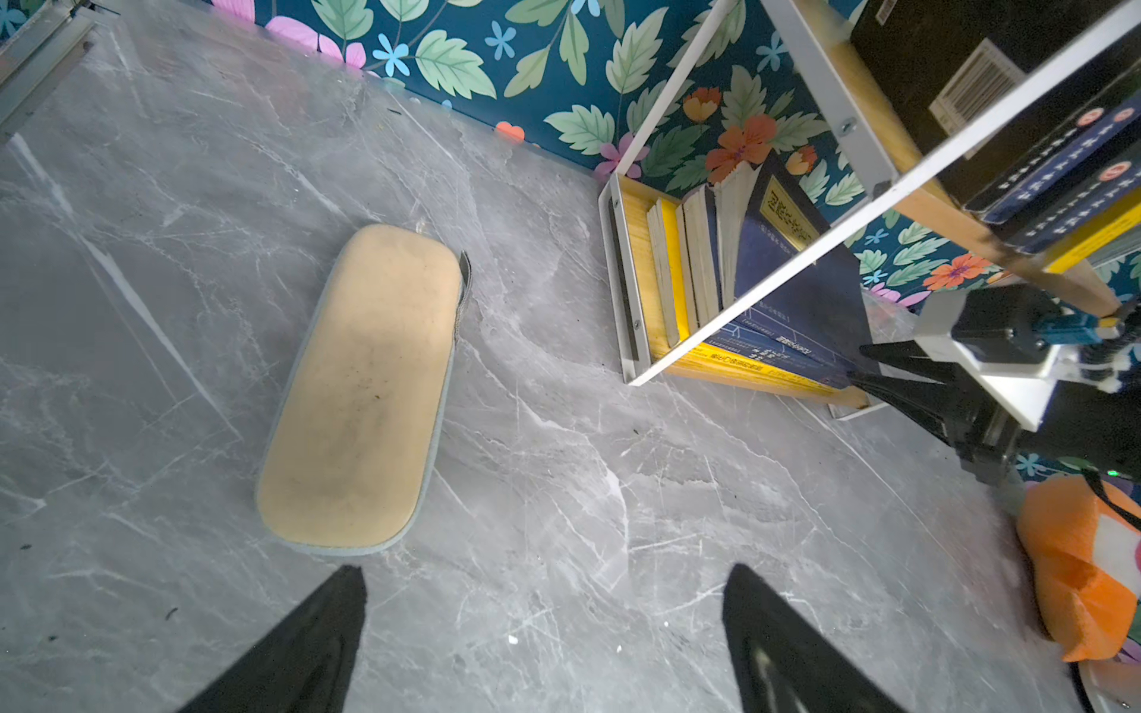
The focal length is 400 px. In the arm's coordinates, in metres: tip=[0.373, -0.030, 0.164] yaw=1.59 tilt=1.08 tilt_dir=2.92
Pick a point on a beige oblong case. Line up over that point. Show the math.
Beige oblong case: pixel (350, 454)
Where the gripper would land: (425, 615)
Gap right in the image ~ -0.052 m
Gap up in the image ~ 0.058 m
Image right, in the arm's axes = (cos(yaw), sin(yaw)) = (cos(1.59), sin(1.59)) = (-0.019, 1.000)
Image up, in the arm's axes = (-sin(yaw), cos(yaw)) = (-1.000, -0.019)
Move = gap right * image right + gap up * image up = -0.052 * (-0.019, 1.000) + 0.058 * (-1.000, -0.019) = (-0.057, -0.053) m
New position = tip + move = (0.373, -0.030) + (-0.057, -0.053) = (0.316, -0.083) m
Length of the move = sqrt((-0.057)**2 + (-0.053)**2) = 0.078 m
Lined up already (within 0.02 m)? 0.078 >= 0.02, so no
